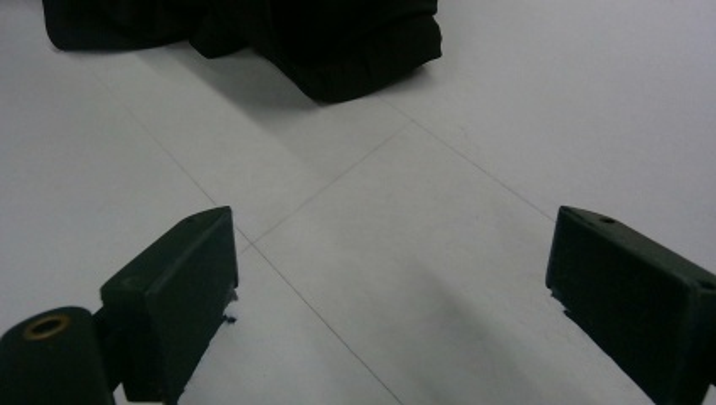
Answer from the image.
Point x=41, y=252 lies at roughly 5 in from the camera.
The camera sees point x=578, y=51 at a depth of 9 in.
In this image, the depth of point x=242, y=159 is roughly 6 in.
